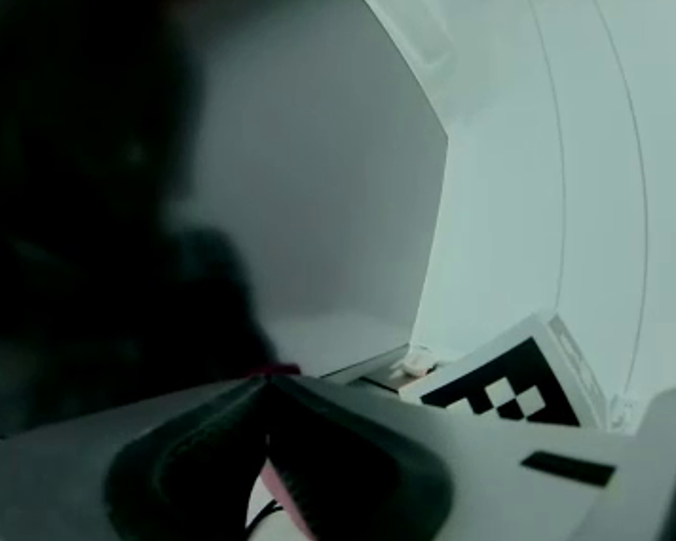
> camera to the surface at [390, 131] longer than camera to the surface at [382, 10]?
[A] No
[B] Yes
A
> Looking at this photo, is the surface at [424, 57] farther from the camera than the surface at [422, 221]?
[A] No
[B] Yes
B
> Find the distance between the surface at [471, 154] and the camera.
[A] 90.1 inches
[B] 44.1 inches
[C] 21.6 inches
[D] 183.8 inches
B
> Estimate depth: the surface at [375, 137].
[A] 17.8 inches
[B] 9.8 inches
B
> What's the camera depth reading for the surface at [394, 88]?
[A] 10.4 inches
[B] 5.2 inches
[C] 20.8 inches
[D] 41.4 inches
A
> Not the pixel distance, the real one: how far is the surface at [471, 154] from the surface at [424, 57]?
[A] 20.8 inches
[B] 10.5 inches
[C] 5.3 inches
A
